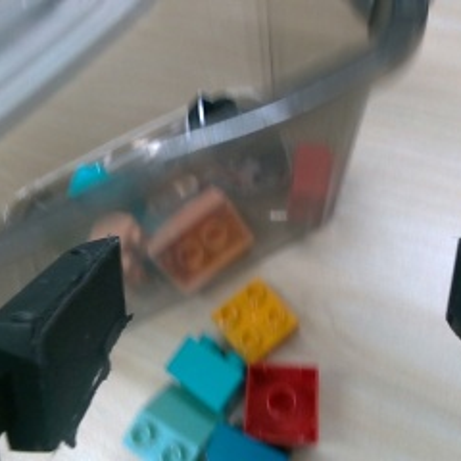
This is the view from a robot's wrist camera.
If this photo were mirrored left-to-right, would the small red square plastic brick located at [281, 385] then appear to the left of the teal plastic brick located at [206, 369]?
yes
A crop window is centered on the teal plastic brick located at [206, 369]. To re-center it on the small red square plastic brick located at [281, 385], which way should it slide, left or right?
right
